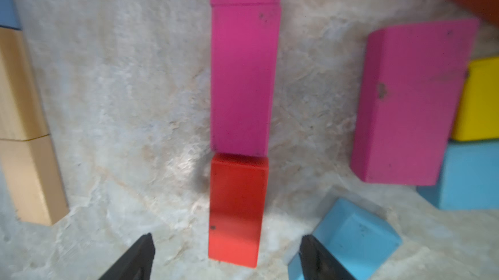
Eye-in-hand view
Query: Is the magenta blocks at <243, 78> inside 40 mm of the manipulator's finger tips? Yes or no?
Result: No
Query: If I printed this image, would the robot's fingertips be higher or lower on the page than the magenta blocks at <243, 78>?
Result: The robot's fingertips are lower in the image.
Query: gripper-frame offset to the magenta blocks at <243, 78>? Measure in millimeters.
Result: It's 5 mm to the right, 71 mm up and 24 mm forward.
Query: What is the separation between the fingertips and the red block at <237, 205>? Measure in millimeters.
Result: 18 mm, roughly.
